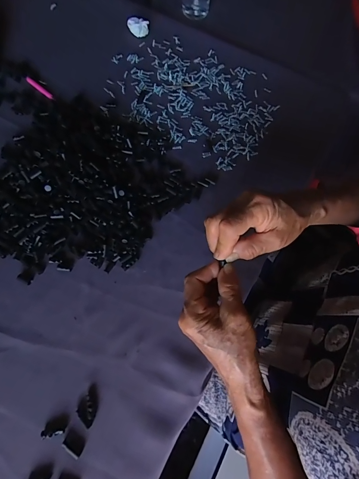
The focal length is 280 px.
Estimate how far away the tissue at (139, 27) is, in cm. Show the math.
Edge pixels: (126, 24), (149, 24)
Actual span ≈ 4.5 cm
Span in the image = 149 - 126 = 23 px
Depth = focal length * actual span / span in the image = 280 * 4.5 / 23 = 54.8 cm
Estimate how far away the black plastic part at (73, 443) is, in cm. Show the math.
Edge pixels: (65, 435), (83, 450)
Actual span ≈ 2.6 cm
Span in the image = sqrt((83 - 65)^2 + (450 - 435)^2) = 23 px
Depth = focal length * actual span / span in the image = 280 * 2.6 / 23 = 31.7 cm
